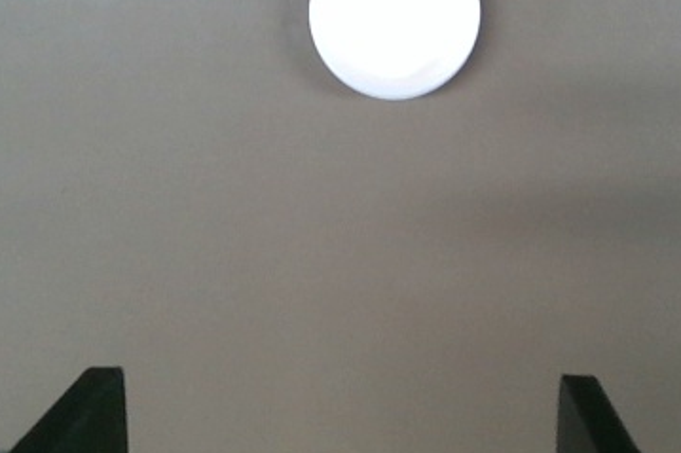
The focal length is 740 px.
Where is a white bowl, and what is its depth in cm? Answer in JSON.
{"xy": [393, 12], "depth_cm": 53.3}
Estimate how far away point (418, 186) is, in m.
0.574
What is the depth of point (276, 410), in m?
0.603
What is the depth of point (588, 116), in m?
0.564
